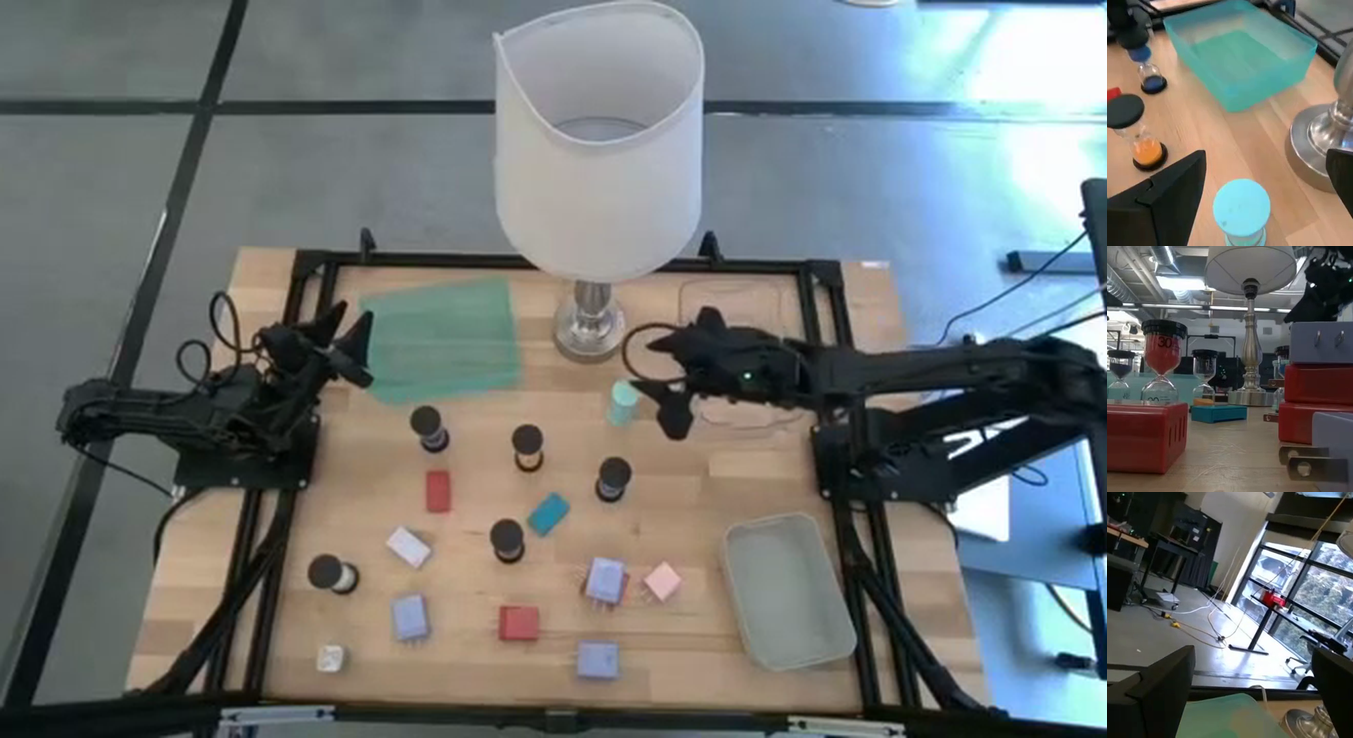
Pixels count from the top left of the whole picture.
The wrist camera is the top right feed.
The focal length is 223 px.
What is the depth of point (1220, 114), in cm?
36.1
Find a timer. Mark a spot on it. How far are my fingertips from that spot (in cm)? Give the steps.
Where the fingertips would meet: pixel (1270, 160), depth ≈ 10.9 cm
Timer: pixel (1243, 209), depth ≈ 16.5 cm
Ahead = object depth − fingertip depth = 16.5 − 10.9 = 5.6 cm
Right of the fingertips ≈ -1.4 cm
Down from the fingertips ≈ 4.7 cm
Total distance = √(ahead² + right² + down²) = √(5.6² + (-1.4)² + 4.7²) = 7.4 cm
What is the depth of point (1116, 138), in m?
0.33
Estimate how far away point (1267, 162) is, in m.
0.30
